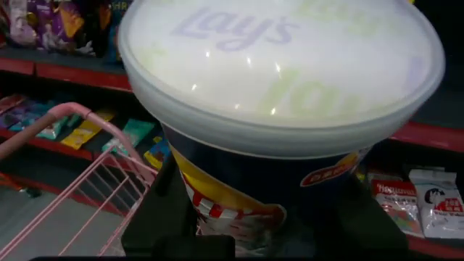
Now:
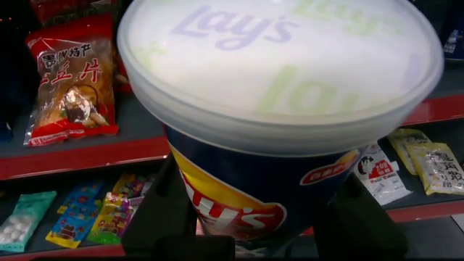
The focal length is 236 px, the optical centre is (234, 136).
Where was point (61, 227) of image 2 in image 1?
[154, 150]
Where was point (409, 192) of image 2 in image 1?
out of view
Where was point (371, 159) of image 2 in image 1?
[442, 193]
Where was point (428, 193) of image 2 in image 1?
out of view
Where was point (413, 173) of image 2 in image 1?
out of view
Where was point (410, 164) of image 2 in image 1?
out of view
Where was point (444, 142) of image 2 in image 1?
out of view
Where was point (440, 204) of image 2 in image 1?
out of view
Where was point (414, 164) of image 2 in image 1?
out of view
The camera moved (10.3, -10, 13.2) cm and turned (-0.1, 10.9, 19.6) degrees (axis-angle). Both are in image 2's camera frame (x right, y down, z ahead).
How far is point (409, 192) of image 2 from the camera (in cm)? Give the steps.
Match in image 1: out of view, so can't triangulate
Depth by eye ≈ 70.8 cm
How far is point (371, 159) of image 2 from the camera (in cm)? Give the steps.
Match in image 1: (442, 193)
Lens distortion: small
Without the rotation = (442, 193) rotated by (0.1, -10.9, -19.6) degrees = (379, 129)
Shift in y = 129 - 159 = -30 px
Pixels from centre = 129 - 136 = -7 px
Depth = (focal length × move down - pixels from centre × move ahead) / shift = (236 × (-10) - (-7) × 13.2) / (-30) = (-2360 - (-92.4)) / (-30) = -2267.6 / (-30) = 75.6 cm
